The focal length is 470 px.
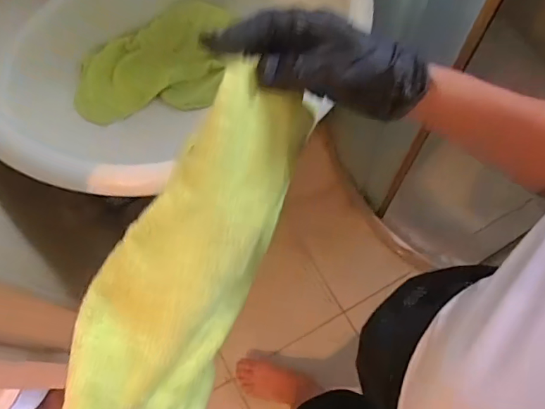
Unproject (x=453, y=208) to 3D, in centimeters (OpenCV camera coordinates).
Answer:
(49.9, 1.1, 126.0)

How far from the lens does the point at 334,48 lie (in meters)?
0.329

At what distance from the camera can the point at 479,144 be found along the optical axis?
0.375 metres

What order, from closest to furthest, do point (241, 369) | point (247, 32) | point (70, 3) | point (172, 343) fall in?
point (247, 32)
point (172, 343)
point (70, 3)
point (241, 369)

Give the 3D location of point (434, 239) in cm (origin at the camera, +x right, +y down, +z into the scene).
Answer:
(46.0, 10.0, 130.4)

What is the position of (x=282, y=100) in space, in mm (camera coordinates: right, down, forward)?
(8, -77, 355)

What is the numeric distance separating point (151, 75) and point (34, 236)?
0.291 metres

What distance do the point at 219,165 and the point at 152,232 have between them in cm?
6.6

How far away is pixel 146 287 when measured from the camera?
345mm

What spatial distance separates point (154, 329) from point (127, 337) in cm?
1.9

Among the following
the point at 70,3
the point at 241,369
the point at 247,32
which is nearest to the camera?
the point at 247,32

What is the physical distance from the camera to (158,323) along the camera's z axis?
0.355 metres

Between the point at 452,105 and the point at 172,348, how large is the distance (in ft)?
0.930

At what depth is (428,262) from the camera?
1.314 metres

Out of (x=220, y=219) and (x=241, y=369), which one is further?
(x=241, y=369)

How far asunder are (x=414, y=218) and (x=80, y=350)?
1099mm

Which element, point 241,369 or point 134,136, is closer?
point 134,136

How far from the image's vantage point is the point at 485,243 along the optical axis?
1.268 meters

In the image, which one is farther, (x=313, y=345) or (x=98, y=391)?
(x=313, y=345)

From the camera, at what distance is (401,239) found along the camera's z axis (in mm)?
1322

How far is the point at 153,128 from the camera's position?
71.2 centimetres

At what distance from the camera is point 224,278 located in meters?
0.376

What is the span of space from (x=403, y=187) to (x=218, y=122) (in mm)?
1015
